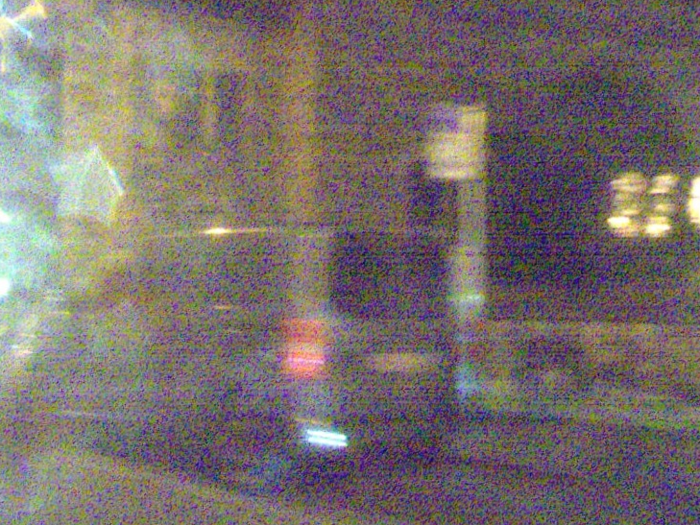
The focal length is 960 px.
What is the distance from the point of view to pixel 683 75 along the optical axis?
2064 centimetres

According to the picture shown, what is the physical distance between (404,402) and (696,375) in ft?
12.6

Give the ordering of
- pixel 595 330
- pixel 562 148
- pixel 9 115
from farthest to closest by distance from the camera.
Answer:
pixel 9 115
pixel 562 148
pixel 595 330

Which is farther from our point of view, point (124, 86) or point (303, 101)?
point (124, 86)

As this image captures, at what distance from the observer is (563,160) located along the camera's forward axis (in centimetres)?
1722

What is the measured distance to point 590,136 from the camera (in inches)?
658

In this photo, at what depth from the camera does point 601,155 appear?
1672 centimetres

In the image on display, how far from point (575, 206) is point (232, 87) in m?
7.68

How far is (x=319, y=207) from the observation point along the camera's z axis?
18.2 meters

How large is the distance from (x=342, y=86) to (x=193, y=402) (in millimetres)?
12219

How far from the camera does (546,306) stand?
10.2 metres

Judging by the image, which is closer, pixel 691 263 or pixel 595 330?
pixel 595 330

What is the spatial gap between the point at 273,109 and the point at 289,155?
1.11m

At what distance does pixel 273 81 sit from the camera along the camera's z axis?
20.5m

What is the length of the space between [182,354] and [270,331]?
116cm

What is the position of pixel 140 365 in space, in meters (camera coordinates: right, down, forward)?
(-1.59, 0.77, 7.62)

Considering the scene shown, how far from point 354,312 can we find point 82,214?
20.4 metres

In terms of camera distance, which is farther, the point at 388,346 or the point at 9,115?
the point at 9,115

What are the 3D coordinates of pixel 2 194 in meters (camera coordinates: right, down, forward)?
(-13.84, -2.67, 40.46)

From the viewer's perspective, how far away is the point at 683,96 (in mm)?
20612

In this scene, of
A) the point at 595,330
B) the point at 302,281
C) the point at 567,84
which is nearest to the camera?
the point at 302,281

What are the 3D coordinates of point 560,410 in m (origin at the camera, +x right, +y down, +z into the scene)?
(2.09, 1.43, 9.35)

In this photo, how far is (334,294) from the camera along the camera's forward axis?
259 inches
